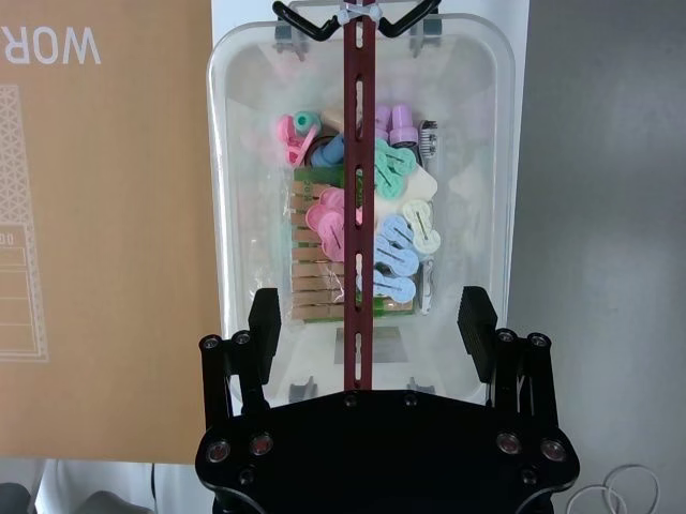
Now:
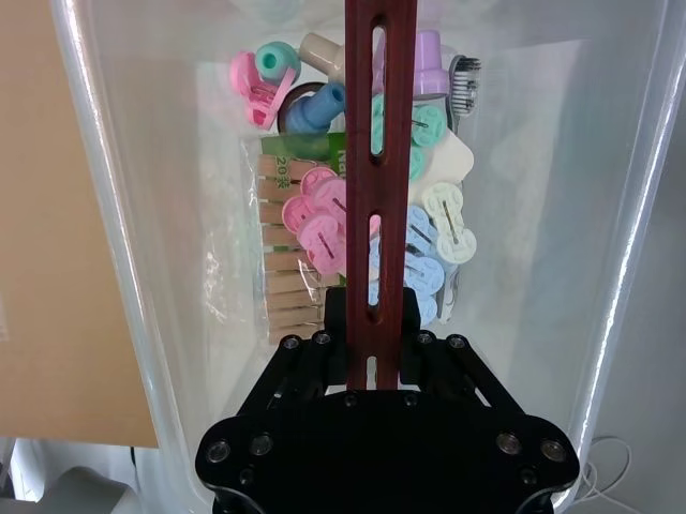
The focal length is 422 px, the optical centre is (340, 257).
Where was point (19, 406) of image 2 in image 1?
[54, 417]
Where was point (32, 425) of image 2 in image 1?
[64, 436]
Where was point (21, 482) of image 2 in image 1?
[46, 507]
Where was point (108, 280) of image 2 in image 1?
[139, 293]
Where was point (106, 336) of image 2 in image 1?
[136, 346]
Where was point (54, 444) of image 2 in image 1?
[78, 469]
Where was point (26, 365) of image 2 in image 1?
[62, 377]
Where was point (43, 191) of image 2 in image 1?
[87, 216]
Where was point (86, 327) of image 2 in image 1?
[118, 338]
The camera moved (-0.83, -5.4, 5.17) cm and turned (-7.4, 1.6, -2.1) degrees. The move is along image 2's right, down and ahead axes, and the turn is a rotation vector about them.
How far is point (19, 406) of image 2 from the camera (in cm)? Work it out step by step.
In image 1: (54, 417)
Lens distortion: small
Corrected for the turn = (54, 417) rotated by (7.4, -1.6, 2.1) degrees = (43, 349)
Parallax in y = 349 - 406 = -57 px
Pixels from centre = 349 - 257 = 92 px
Depth = (focal length * move down - pixels from centre * move ahead) / parallax = (422 * (-5.4) - 92 * 5.17) / (-57) = (-2278.8 - 475.64) / (-57) = -2754.44 / (-57) = 48.3 cm
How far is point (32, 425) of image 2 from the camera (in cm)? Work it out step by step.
In image 1: (64, 436)
Lens distortion: small
Corrected for the turn = (64, 436) rotated by (7.4, -1.6, 2.1) degrees = (54, 367)
Parallax in y = 367 - 425 = -58 px
Pixels from centre = 367 - 257 = 110 px
Depth = (focal length * move down - pixels from centre * move ahead) / parallax = (422 * (-5.4) - 110 * 5.17) / (-58) = (-2278.8 - 568.7) / (-58) = -2847.5 / (-58) = 49.1 cm
